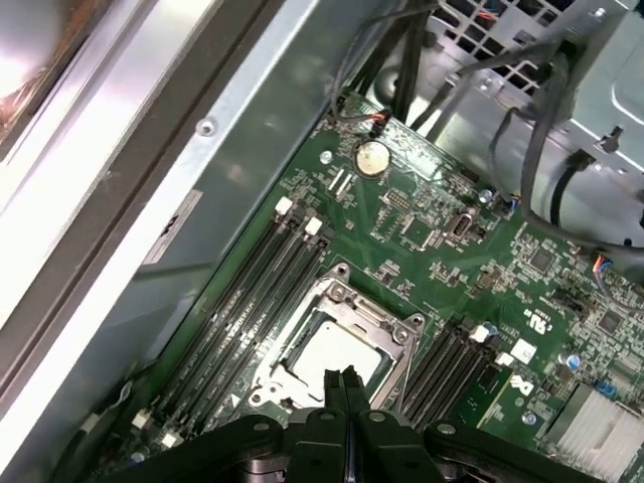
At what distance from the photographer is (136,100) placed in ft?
0.870

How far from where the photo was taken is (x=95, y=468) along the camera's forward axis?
236 millimetres

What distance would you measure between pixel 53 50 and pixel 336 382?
0.283 meters

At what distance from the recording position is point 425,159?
0.245 m

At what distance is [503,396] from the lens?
0.246 m

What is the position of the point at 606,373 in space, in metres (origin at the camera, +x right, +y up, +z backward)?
(0.180, -0.078, -0.247)

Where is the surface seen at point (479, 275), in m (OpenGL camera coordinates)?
(0.098, -0.016, -0.245)

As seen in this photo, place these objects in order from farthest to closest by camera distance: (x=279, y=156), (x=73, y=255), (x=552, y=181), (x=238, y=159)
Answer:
(x=552, y=181), (x=279, y=156), (x=238, y=159), (x=73, y=255)

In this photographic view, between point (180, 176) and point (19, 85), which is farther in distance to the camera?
point (19, 85)

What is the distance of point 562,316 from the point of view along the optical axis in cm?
24.6

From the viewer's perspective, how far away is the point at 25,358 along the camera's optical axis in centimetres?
9.3

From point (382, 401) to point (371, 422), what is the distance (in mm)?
145

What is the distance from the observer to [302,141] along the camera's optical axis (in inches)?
9.40

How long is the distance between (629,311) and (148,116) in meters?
0.289

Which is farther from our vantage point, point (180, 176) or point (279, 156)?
point (279, 156)

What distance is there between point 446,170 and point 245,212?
0.125 metres

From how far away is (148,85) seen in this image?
0.870 feet

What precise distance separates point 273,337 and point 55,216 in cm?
16.8

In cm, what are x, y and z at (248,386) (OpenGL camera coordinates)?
(-4.4, -8.4, -24.3)

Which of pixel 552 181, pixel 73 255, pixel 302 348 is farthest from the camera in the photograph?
pixel 552 181

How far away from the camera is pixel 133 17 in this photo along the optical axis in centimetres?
26.5

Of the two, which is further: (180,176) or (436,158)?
(436,158)

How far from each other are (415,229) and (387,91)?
9.3cm
